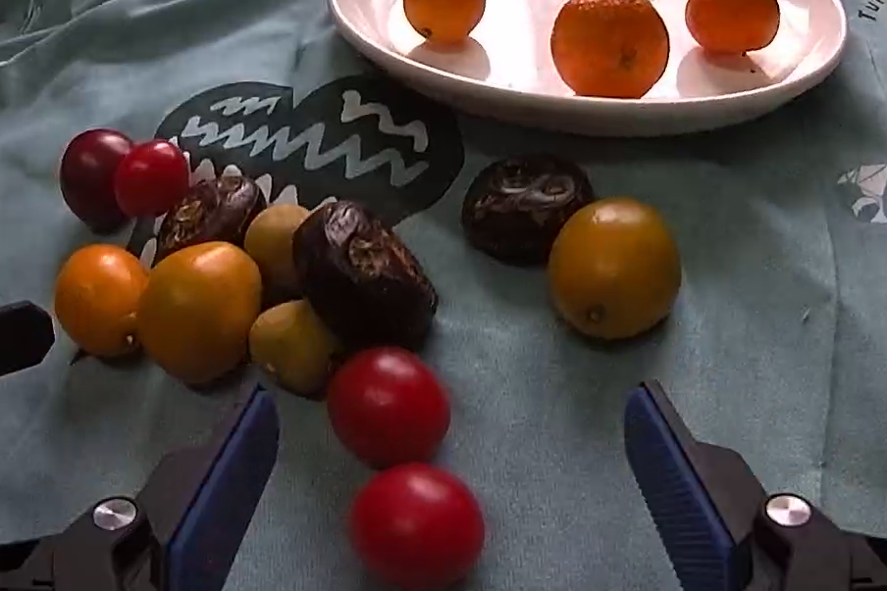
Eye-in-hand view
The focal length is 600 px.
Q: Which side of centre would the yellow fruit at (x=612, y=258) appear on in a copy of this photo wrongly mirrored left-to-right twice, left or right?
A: right
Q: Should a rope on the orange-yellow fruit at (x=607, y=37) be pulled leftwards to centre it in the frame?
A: yes
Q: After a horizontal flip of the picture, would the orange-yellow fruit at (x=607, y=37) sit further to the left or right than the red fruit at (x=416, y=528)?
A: left
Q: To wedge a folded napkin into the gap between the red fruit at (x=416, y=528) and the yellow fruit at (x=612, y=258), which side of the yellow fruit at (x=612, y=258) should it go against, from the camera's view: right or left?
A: left
